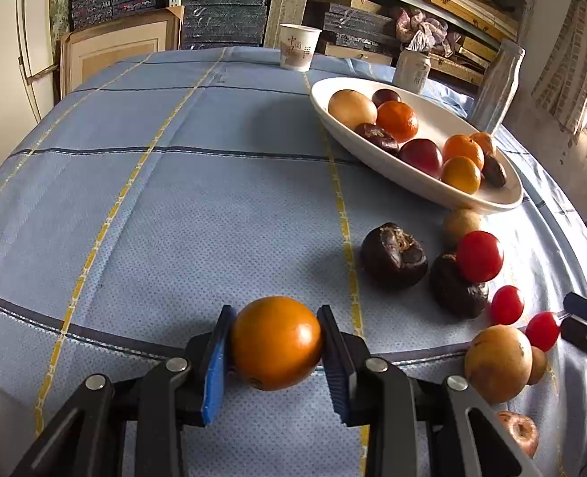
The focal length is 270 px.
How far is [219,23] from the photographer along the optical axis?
36.98 inches

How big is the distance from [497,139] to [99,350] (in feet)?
2.19

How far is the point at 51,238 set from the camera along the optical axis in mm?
133

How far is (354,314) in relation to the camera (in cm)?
14.0

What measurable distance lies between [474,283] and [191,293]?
163 millimetres

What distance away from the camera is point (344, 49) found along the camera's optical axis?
3.516 ft

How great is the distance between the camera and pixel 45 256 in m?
0.12

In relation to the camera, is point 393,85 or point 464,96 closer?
point 393,85

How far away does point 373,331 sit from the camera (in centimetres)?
13.5

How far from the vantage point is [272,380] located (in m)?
0.09

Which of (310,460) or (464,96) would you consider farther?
(464,96)

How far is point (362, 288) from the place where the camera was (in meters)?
0.15

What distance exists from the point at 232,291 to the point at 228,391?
5.2cm

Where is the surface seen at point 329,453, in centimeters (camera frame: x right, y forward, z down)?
(1.7, 9.1, 9.3)

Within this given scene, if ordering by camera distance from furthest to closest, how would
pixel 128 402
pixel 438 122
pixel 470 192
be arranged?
pixel 438 122, pixel 470 192, pixel 128 402

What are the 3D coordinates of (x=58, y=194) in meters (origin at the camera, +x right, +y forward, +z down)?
(-0.186, 0.157, -0.037)

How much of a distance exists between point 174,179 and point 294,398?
0.539ft

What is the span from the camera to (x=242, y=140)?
0.756ft

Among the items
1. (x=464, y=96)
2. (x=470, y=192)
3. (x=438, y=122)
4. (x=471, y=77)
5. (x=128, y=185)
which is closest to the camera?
(x=128, y=185)

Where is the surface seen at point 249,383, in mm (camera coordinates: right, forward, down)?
(-16, 94, 56)

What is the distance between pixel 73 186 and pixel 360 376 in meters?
0.23

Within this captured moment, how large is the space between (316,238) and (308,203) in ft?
0.10

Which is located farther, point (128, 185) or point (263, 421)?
point (128, 185)
